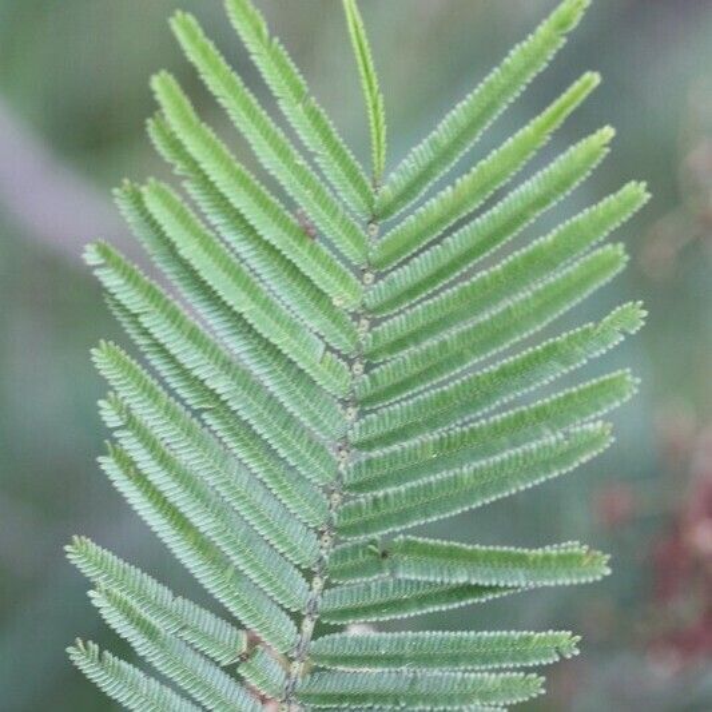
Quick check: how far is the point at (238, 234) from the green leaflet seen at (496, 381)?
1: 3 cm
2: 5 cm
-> 1
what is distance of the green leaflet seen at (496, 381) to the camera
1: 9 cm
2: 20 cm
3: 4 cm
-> 2
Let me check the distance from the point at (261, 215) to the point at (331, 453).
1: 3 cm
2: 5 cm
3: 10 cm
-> 1
